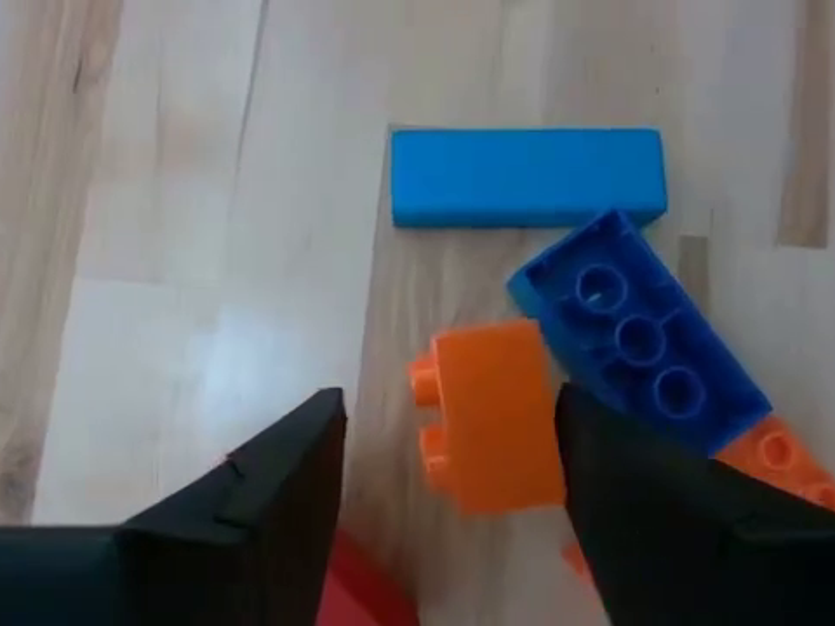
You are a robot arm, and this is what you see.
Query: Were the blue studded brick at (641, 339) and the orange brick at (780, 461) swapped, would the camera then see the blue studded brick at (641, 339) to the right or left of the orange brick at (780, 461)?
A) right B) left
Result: A
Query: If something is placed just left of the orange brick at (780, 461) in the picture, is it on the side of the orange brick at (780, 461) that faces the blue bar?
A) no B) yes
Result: B
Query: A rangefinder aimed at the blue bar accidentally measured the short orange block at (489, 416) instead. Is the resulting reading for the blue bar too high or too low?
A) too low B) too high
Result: A
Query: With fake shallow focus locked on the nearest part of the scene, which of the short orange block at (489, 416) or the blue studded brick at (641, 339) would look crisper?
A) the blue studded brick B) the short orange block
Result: B
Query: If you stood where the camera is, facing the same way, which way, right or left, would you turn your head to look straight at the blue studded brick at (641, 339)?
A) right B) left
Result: A
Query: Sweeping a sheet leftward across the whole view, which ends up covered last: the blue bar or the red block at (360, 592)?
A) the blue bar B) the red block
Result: B
